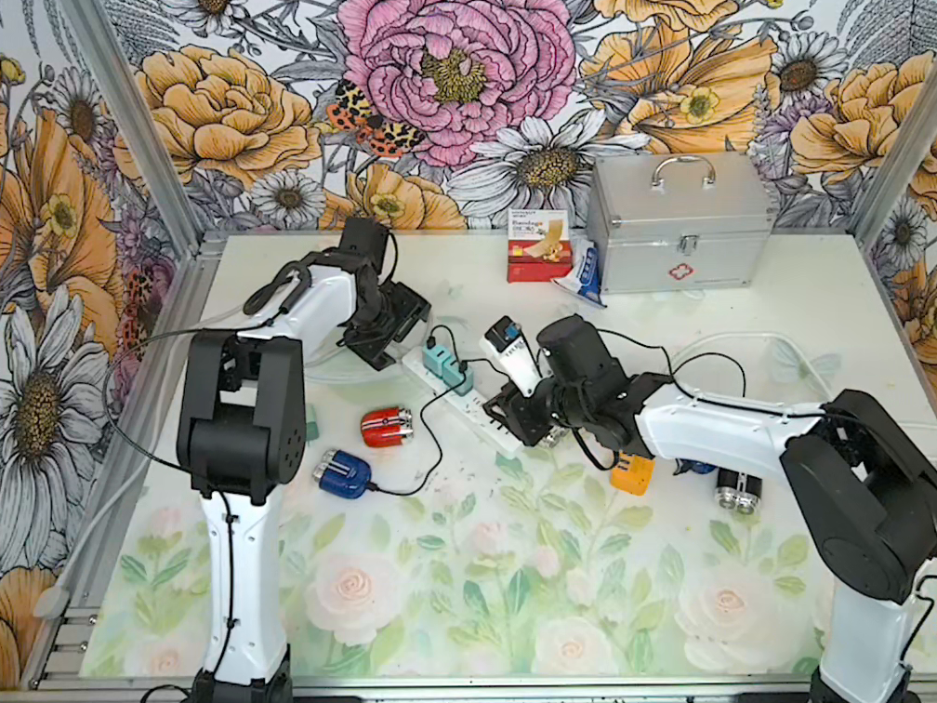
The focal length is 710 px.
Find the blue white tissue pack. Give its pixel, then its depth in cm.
(583, 280), 112.6 cm
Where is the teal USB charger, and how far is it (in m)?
(439, 362), 0.988 m
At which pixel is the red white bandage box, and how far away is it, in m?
(539, 245), 1.169 m
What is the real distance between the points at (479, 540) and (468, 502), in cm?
5.3
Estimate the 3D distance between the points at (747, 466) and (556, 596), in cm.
36.7
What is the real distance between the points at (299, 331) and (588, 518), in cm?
46.9
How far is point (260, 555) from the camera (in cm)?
61.6
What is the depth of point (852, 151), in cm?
115.2
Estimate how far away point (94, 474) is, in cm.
99.3
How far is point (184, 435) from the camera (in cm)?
59.5
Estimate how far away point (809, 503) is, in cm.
51.6
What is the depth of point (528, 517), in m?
0.917
